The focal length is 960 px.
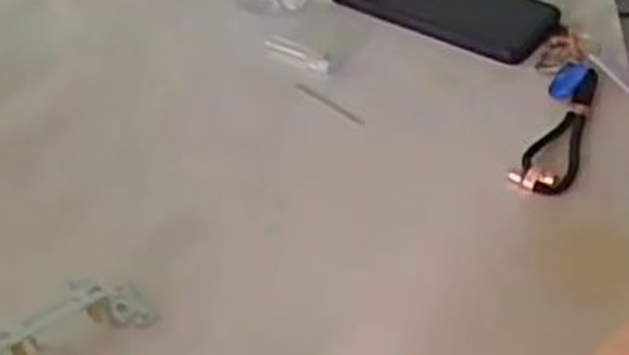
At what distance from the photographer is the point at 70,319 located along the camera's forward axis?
19.52 inches

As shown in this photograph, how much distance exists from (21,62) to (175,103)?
0.142m

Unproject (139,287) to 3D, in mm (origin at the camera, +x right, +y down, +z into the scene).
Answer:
(-90, 57, 520)

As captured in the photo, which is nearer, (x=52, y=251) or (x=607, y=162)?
(x=52, y=251)

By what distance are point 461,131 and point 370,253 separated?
0.132 meters

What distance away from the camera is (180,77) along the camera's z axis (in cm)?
64.6

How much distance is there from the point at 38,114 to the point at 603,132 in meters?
0.364

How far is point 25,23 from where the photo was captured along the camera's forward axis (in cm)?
74.8

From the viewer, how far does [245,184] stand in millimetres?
566

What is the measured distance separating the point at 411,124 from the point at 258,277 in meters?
0.162

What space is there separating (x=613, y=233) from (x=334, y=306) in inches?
6.42

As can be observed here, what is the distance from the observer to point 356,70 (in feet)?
2.231

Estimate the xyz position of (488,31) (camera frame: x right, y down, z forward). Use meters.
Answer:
(0.127, -0.107, 0.688)

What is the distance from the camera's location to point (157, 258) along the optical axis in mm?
528

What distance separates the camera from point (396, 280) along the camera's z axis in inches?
21.15

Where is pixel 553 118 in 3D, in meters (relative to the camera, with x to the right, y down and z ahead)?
(0.160, -0.040, 0.627)

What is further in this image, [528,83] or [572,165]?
[528,83]

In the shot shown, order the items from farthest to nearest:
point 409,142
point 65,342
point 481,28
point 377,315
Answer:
1. point 481,28
2. point 409,142
3. point 377,315
4. point 65,342

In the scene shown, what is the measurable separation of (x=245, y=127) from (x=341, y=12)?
16.9 centimetres

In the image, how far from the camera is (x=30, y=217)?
557 mm

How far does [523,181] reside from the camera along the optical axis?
57.0 centimetres

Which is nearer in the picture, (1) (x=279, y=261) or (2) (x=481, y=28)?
(1) (x=279, y=261)

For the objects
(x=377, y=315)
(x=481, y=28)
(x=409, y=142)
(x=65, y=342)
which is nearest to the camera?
(x=65, y=342)
